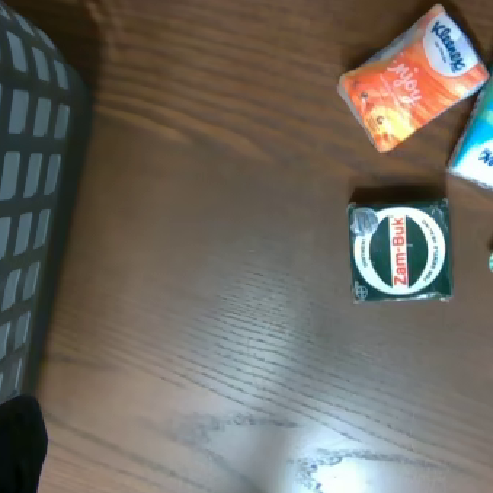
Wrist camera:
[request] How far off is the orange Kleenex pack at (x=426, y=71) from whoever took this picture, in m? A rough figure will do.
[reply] Approximately 0.27 m.
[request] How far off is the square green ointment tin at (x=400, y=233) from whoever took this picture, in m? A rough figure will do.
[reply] Approximately 0.29 m.
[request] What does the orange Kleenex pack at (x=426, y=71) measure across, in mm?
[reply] Approximately 49 mm.
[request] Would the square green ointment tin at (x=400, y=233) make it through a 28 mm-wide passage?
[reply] No.
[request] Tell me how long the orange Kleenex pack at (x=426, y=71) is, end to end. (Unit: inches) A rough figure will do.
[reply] Approximately 3 in.
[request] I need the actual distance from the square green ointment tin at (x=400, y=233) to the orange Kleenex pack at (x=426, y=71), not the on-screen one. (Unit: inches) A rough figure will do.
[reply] Approximately 4 in.
